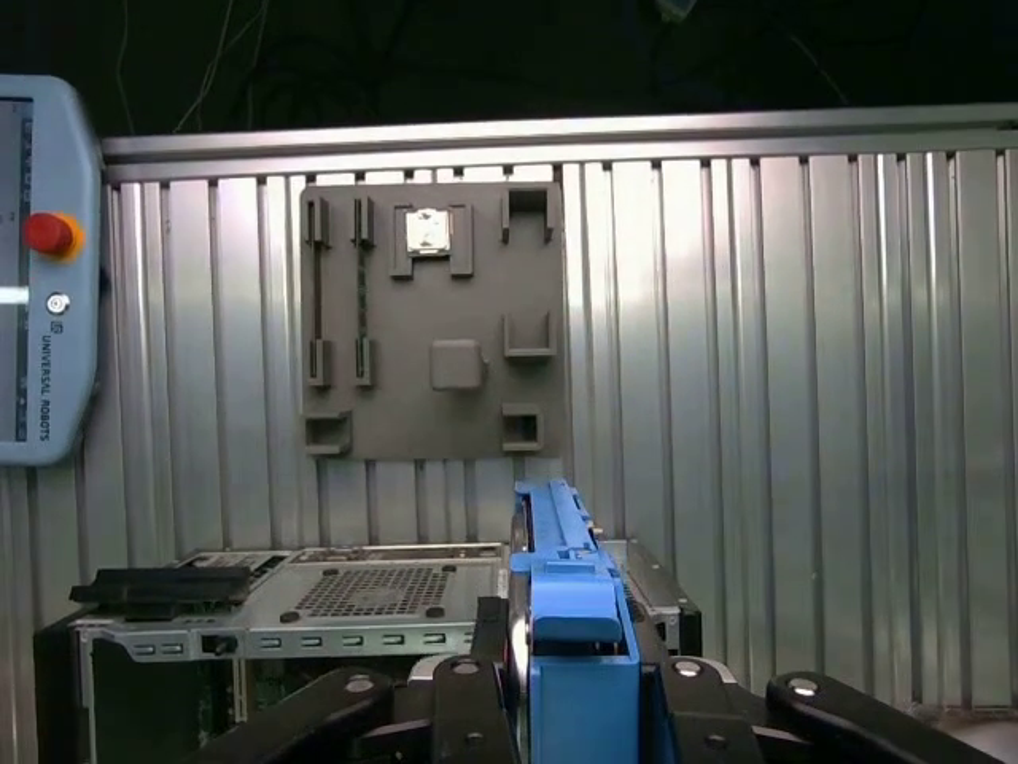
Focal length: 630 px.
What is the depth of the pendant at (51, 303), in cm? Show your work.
Actual size: about 29.4 cm
Edges: (51, 77), (51, 463)
Size in the image = 463 - 77 = 386 px
Depth = focal length * actual size / size in the image = 630 * 29.4 / 386 = 48.0 cm
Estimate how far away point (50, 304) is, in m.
0.47
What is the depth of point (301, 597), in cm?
38.2
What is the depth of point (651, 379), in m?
0.51
